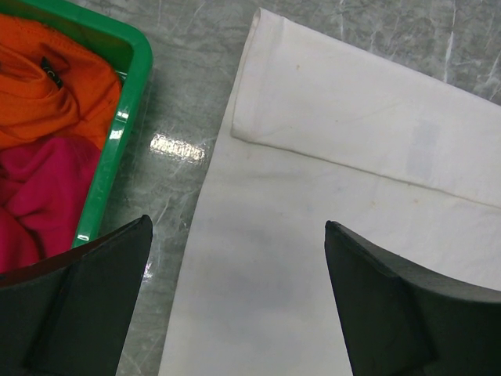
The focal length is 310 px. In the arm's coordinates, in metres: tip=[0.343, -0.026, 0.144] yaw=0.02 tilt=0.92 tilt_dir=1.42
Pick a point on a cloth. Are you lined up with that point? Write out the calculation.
Cloth: pixel (37, 109)
Where the gripper would land if lowered straight down: (211, 212)
Offset right in the picture: about -0.127 m
Offset up in the picture: about 0.074 m
Picture right, in the arm's axes = (cos(yaw), sin(yaw)) = (cos(0.02), sin(0.02)) = (1.000, 0.020)
Picture up, in the arm's axes = (-sin(yaw), cos(yaw)) = (-0.020, 1.000)
Move = offset right * picture right + offset up * picture up = -0.127 * (1.000, 0.020) + 0.074 * (-0.020, 1.000) = (-0.128, 0.071) m
New position = tip + move = (0.343, -0.026) + (-0.128, 0.071) = (0.215, 0.045) m
Length of the move = sqrt((-0.128)^2 + 0.071^2) = 0.146 m
Lined up (within 0.02 m)? 0.146 >= 0.02, so no
